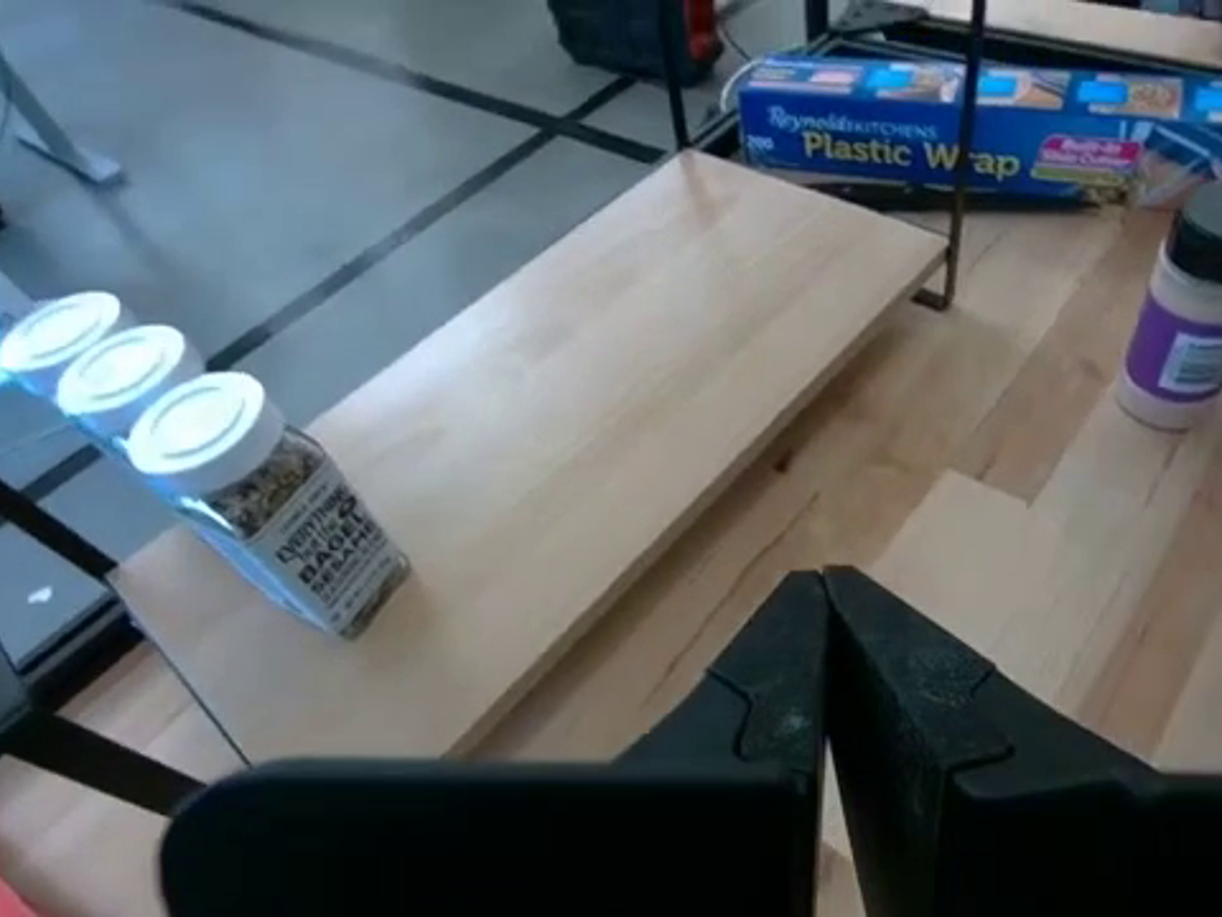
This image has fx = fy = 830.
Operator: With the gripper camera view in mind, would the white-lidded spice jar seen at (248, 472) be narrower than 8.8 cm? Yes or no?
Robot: Yes
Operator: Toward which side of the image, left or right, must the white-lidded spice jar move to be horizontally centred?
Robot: Right
